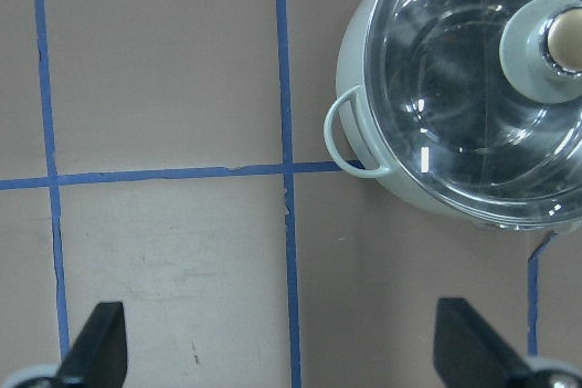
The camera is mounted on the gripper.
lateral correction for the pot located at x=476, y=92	right
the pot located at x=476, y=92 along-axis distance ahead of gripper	30.7 cm
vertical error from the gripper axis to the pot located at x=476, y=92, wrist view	up 6.1 cm
